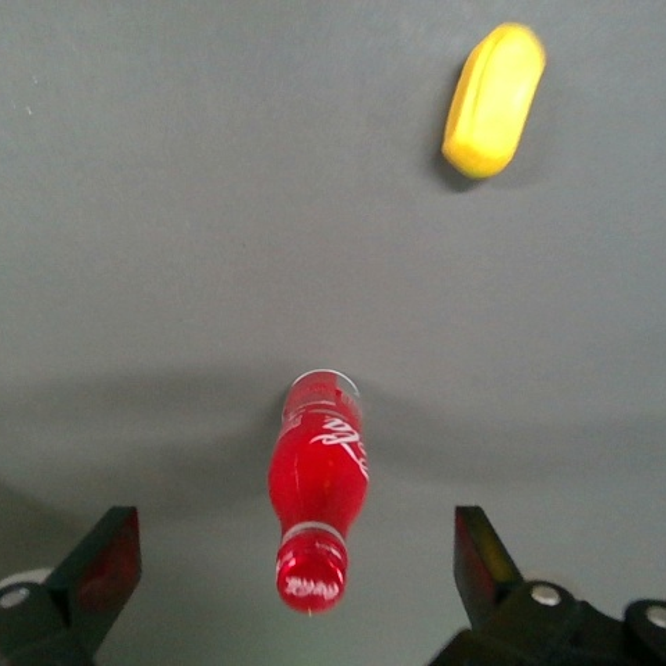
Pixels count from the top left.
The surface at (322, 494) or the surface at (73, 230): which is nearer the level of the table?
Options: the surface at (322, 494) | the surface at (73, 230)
the surface at (73, 230)
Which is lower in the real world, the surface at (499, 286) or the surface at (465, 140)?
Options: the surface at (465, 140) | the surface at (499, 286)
the surface at (499, 286)
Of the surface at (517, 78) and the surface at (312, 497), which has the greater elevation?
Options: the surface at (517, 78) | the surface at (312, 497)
the surface at (312, 497)
